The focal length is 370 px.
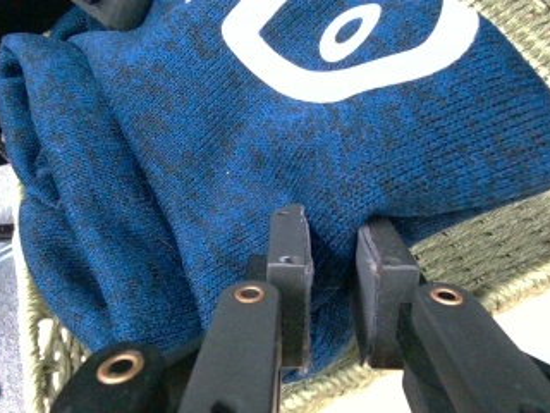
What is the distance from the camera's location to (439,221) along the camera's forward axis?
10.5 cm

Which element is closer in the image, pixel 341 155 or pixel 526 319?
pixel 341 155

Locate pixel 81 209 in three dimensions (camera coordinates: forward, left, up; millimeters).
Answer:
(149, 76, -1)

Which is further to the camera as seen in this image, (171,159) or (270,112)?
(171,159)

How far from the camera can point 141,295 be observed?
0.434ft

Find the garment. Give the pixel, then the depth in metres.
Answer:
(268, 155), 0.123 metres

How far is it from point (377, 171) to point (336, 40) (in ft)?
0.185

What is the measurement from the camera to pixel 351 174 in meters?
0.095

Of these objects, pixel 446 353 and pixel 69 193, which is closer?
pixel 446 353

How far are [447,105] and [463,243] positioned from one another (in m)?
0.182

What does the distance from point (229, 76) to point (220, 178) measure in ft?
0.135

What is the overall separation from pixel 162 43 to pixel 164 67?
0.012m

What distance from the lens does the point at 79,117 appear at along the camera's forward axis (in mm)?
166

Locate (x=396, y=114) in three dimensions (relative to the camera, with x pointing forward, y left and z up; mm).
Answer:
(94, -31, 23)

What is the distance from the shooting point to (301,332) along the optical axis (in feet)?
0.253

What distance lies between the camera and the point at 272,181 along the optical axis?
0.120 metres

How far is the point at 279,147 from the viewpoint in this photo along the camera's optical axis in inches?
4.73

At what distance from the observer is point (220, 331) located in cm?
6.1
